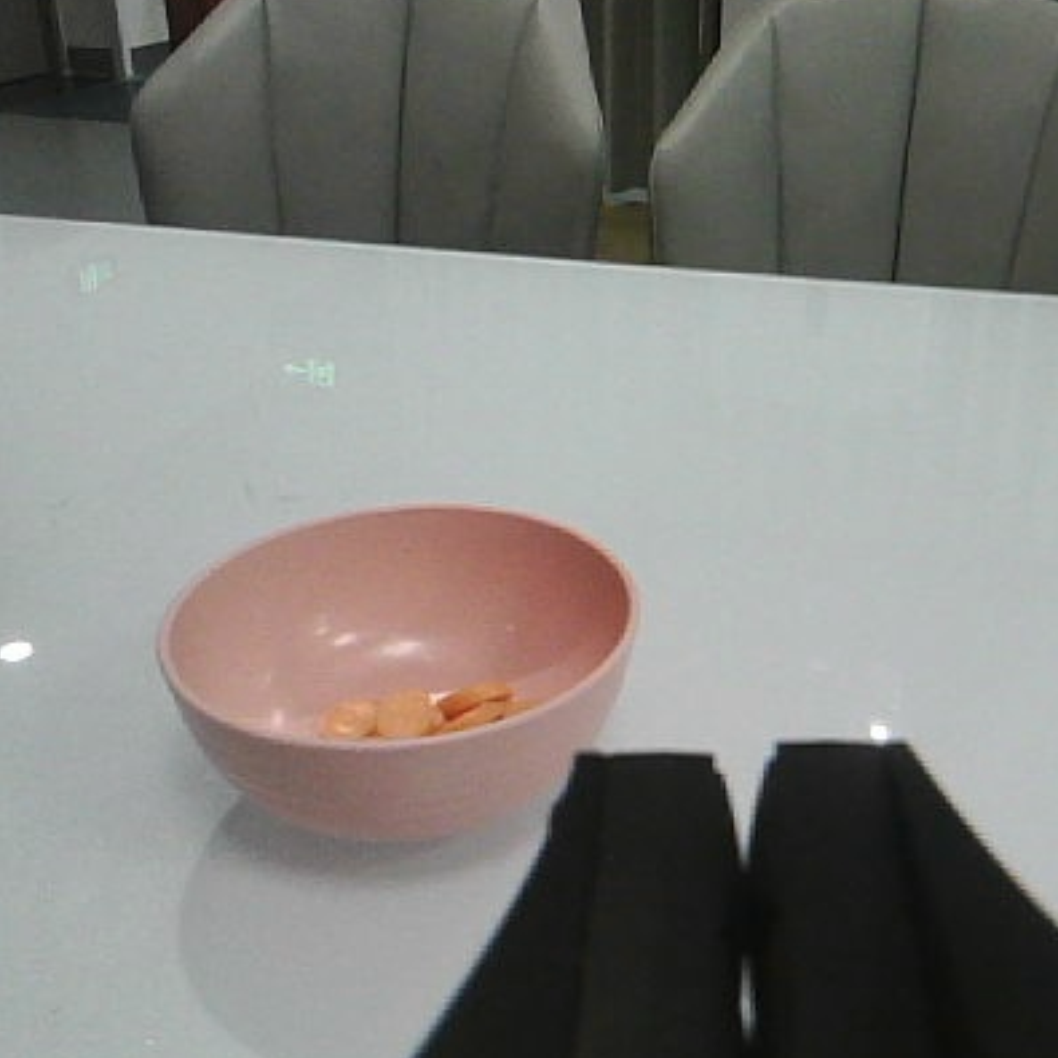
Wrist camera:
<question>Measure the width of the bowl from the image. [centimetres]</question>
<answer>12.1 cm.</answer>
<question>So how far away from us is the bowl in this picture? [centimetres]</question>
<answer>43.0 cm.</answer>
